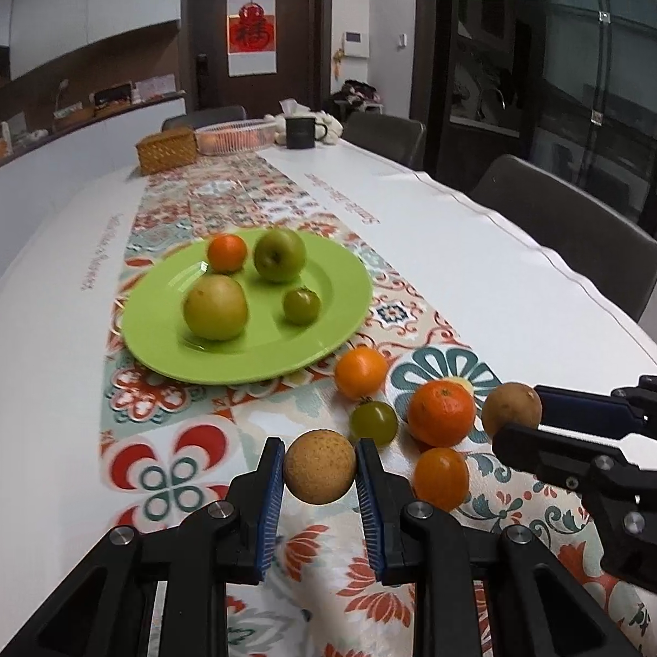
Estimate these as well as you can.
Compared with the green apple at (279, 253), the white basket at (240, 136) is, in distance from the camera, farther.
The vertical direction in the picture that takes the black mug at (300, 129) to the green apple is down.
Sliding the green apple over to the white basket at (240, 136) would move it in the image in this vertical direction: up.
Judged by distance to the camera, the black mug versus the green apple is farther.
